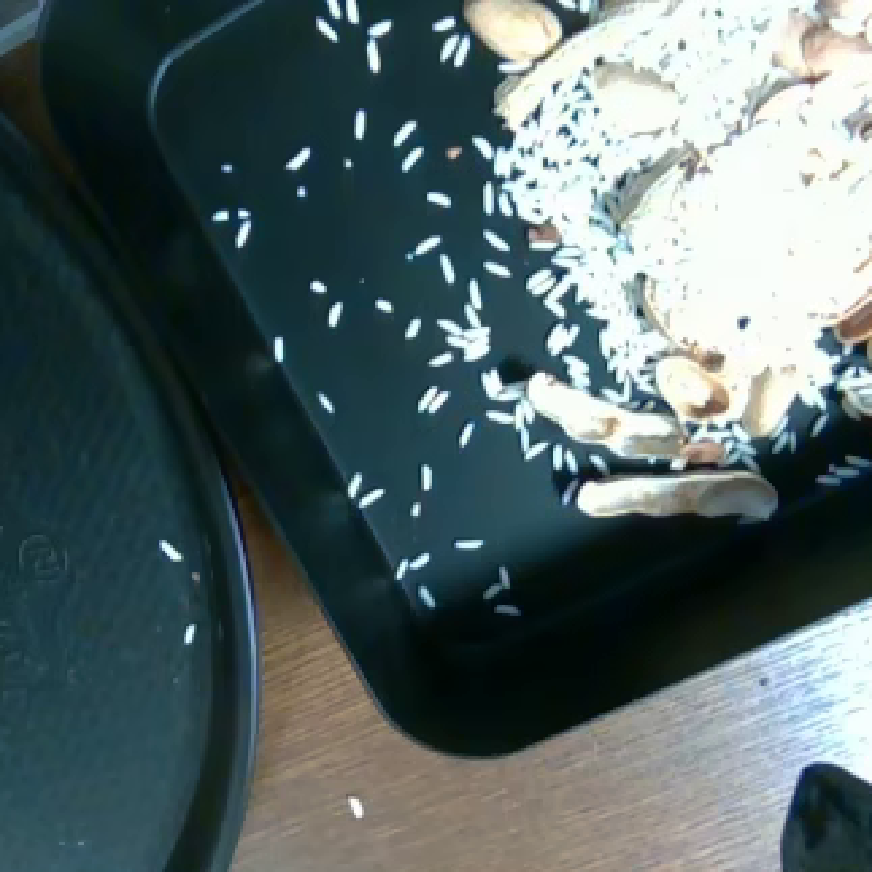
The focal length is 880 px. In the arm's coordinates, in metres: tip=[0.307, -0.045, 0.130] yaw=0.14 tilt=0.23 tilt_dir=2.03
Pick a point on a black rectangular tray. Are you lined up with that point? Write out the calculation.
Black rectangular tray: pixel (201, 85)
Where the gripper would land: (406, 512)
Gap right in the image ~ -0.050 m
Gap up in the image ~ 0.103 m
Image right, in the arm's axes = (cos(yaw), sin(yaw)) = (cos(0.14), sin(0.14)) = (0.990, 0.140)
Image up, in the arm's axes = (-sin(yaw), cos(yaw)) = (-0.140, 0.990)
Move = gap right * image right + gap up * image up = -0.050 * (0.990, 0.140) + 0.103 * (-0.140, 0.990) = (-0.064, 0.095) m
Target = tip + move = (0.307, -0.045) + (-0.064, 0.095) = (0.243, 0.050) m
Length of the move = sqrt((-0.064)**2 + 0.095**2) = 0.115 m
Lined up (within 0.02 m)? 0.115 >= 0.02, so no
